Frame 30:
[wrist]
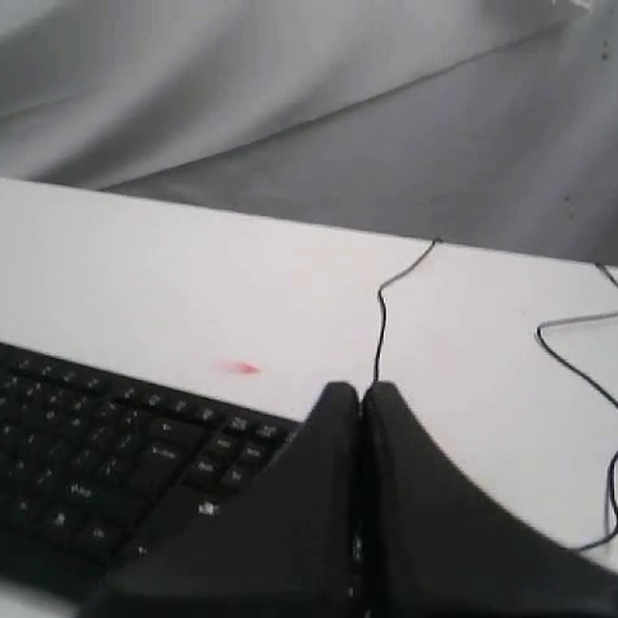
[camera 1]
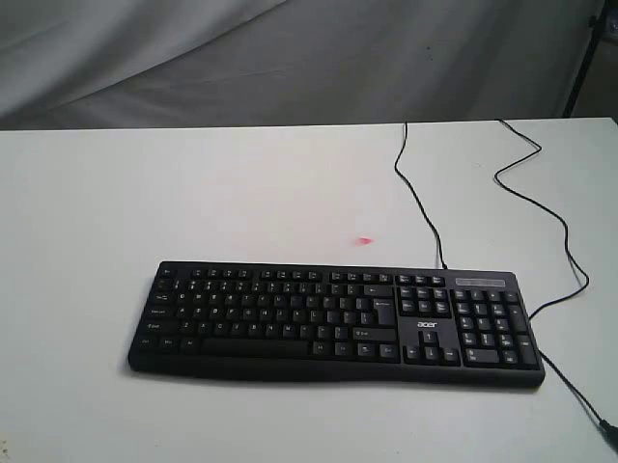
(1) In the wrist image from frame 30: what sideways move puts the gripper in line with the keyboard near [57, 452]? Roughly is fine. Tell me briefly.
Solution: About 17 centimetres to the left, I think.
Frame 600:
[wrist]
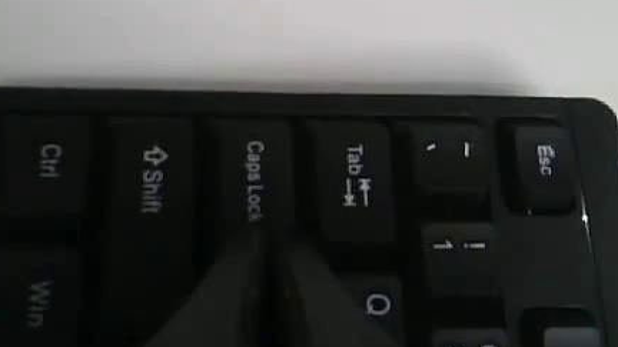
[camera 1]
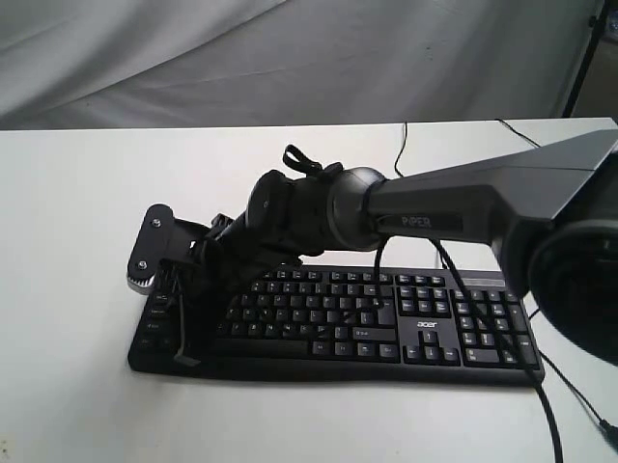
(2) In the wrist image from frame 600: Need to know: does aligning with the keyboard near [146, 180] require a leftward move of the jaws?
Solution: yes
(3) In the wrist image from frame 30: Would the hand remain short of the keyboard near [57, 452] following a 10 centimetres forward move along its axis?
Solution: yes
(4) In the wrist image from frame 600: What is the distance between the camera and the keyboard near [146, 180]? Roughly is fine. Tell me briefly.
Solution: Depth: 13 centimetres.
